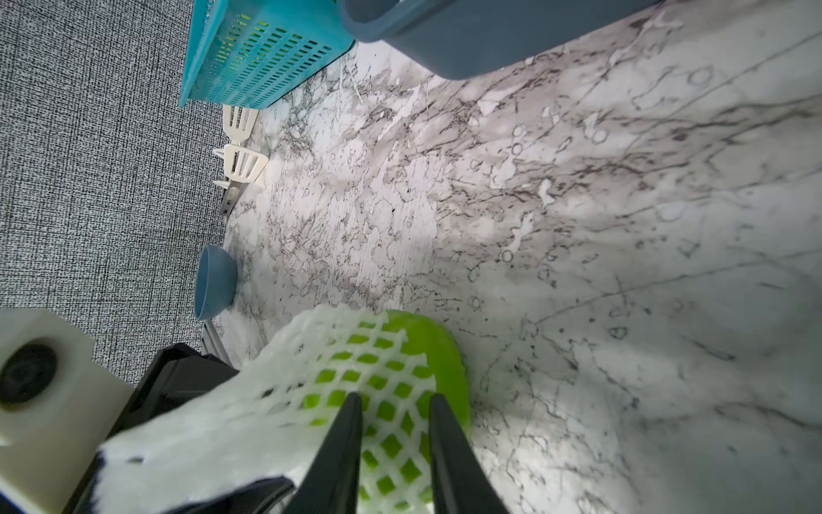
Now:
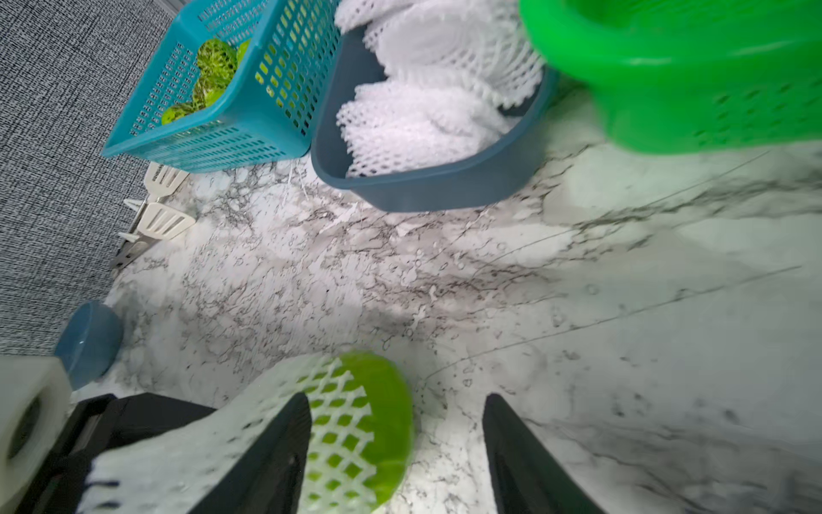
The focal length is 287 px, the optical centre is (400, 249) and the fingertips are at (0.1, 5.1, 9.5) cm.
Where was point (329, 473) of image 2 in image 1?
[384, 464]
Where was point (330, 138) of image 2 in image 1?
out of view
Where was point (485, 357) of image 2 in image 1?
[655, 291]
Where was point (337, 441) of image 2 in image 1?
[395, 419]
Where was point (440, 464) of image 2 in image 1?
[567, 447]
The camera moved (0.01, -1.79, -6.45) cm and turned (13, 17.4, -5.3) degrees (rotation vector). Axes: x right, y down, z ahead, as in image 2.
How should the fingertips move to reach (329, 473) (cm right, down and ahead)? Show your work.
Match in image 1: (384, 464)
Lens distortion: small
With the camera's turn undone = (384, 464) rotated by (-13, -17.4, 5.3) degrees = (244, 610)
Shift in y = 610 - 473 = 137 px
Pixels from centre = 610 - 249 = 361 px
Depth = (focal length · move down - pixels from centre · move ahead) / shift = (287 · (-1.79) - 361 · (-6.45)) / 137 = (-513.73 - (-2328.45)) / 137 = 1814.72 / 137 = 13.2 cm
Right of the camera ≈ -3.3 cm
Down from the camera ≈ 9.6 cm
From the fingertips = (right, down, depth) - fingertips = (-3.3, 9.6, 13.2) - (0.1, 5.1, 9.5) = (-3.4, 4.5, 3.7) cm
Would closing now pinch that exact spot? no
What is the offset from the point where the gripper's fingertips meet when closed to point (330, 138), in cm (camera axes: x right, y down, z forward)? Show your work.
Match in image 1: out of view, so can't triangulate
Depth by eye ≈ 22.5 cm
Right of the camera ≈ -5.5 cm
Down from the camera ≈ -8.1 cm
From the fingertips = (right, down, depth) - fingertips = (-5.5, -8.1, 22.5) - (0.1, 5.1, 9.5) = (-5.6, -13.2, 13.0) cm
Would closing now pinch that exact spot? no
